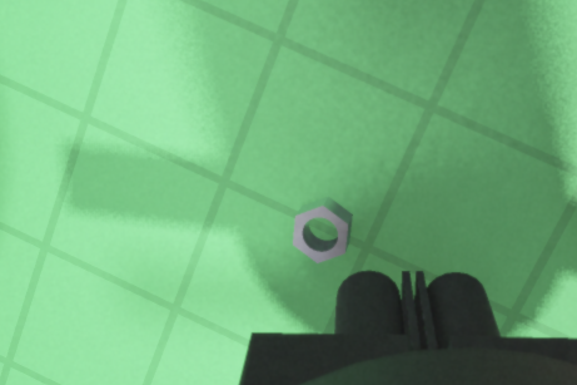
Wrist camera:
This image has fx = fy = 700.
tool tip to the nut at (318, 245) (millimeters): 20
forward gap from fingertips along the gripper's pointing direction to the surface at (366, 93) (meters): 0.009
